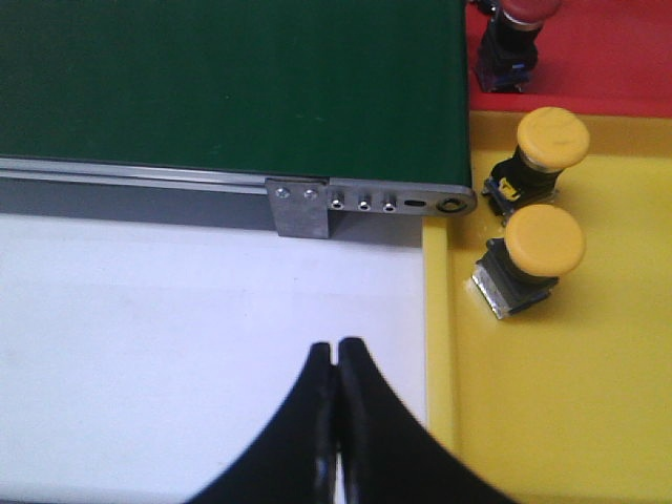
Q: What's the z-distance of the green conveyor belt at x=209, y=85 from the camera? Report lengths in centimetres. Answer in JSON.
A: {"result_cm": 30.0}
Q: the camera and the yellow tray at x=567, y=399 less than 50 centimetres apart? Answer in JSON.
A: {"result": true}
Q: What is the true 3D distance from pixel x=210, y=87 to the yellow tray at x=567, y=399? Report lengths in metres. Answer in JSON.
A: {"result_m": 0.268}
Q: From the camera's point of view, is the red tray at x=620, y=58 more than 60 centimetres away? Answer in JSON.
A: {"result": false}
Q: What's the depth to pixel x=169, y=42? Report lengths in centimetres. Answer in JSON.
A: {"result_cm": 31.3}
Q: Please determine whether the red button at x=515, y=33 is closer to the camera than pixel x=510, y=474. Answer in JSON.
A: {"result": false}
